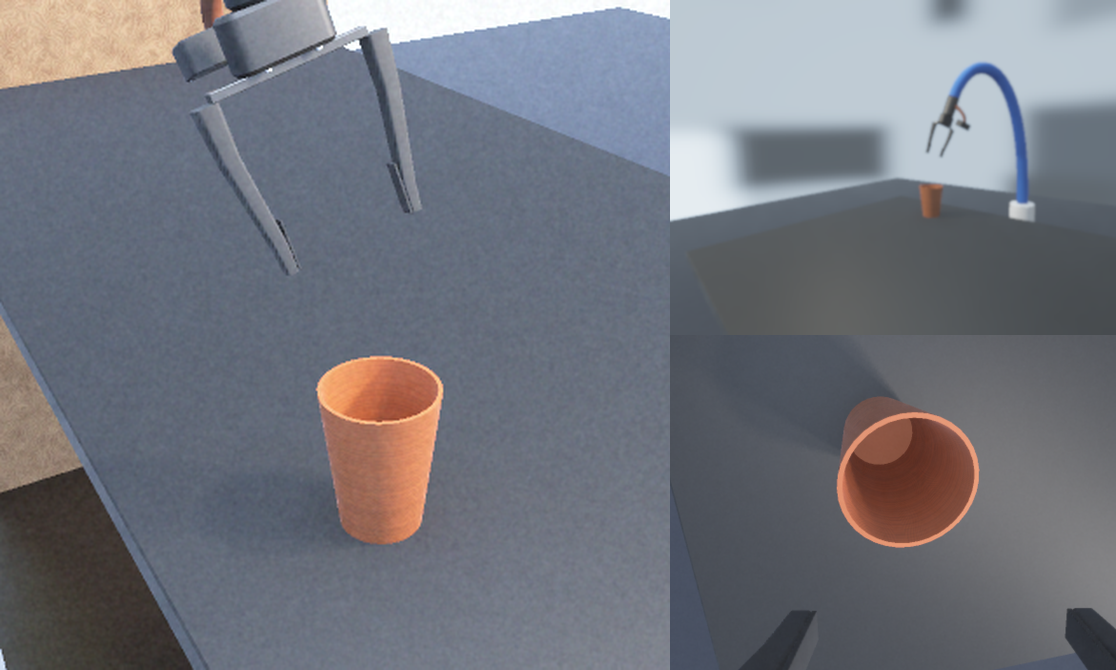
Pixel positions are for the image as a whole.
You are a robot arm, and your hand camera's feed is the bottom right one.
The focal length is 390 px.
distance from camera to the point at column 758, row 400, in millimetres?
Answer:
The depth is 306 millimetres.
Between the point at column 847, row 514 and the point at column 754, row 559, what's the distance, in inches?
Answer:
I'd say 6.6 inches.
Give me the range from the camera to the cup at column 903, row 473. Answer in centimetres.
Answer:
Around 32.3 centimetres.
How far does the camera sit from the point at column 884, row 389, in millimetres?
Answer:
320 millimetres, roughly.
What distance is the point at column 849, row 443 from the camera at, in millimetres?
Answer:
227 millimetres.
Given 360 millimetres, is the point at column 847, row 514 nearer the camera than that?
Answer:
Yep
